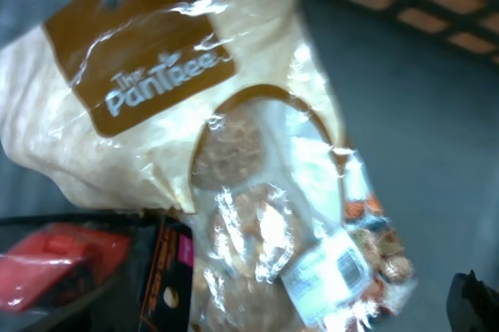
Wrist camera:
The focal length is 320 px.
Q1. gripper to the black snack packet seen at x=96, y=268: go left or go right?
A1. left

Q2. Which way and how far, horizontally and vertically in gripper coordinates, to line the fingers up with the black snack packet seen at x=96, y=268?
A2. left by 9 centimetres / down by 3 centimetres

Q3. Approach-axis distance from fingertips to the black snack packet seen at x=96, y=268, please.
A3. 4 centimetres

